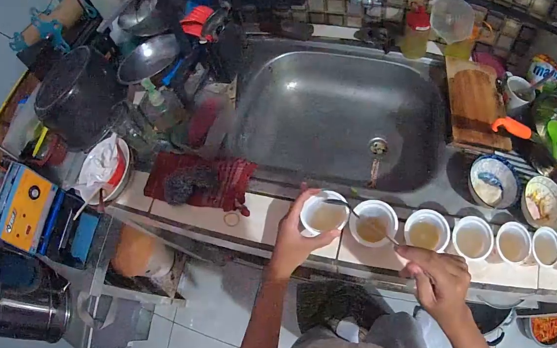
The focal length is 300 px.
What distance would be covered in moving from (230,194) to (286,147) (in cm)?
26.3

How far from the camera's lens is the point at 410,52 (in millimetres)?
665

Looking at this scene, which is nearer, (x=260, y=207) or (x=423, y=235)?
(x=423, y=235)

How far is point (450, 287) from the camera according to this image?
25.6 cm

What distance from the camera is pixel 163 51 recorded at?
0.652 metres

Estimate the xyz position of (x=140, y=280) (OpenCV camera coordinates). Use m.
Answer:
(-0.657, 0.471, 1.243)

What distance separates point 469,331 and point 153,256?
48.54 inches

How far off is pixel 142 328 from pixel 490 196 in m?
1.486

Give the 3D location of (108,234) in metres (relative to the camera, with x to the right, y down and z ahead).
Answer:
(-0.552, 0.177, 0.849)

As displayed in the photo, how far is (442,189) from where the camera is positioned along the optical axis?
1.713 feet

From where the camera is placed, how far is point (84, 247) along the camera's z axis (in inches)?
32.14

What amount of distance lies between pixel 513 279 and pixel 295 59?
0.755 metres

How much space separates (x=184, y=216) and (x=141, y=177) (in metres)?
0.171

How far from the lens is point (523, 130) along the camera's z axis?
0.374 meters

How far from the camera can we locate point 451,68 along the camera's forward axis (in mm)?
568

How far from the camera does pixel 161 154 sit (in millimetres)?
609

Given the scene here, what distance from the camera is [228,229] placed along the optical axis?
551 mm

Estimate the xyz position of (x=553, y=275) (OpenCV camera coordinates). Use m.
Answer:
(0.513, 0.184, 0.369)

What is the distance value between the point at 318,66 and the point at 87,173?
0.657 m
